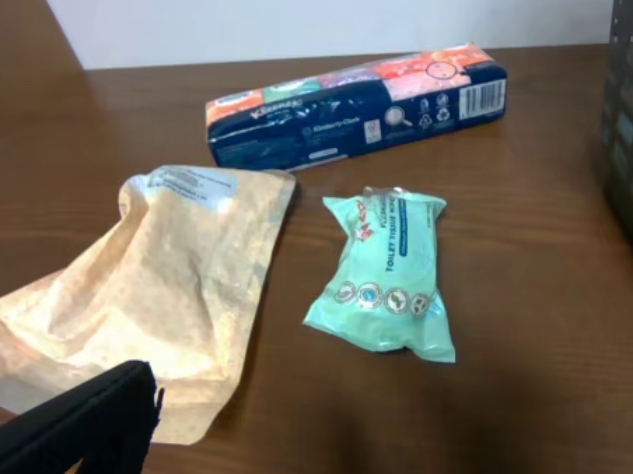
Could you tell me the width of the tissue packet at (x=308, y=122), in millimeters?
76 mm
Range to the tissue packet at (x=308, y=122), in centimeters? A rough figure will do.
38 cm
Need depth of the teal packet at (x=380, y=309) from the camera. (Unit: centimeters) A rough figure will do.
25 cm
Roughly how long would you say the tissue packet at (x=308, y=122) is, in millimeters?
266 mm
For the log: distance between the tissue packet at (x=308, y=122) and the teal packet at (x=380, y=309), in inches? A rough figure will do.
8 in
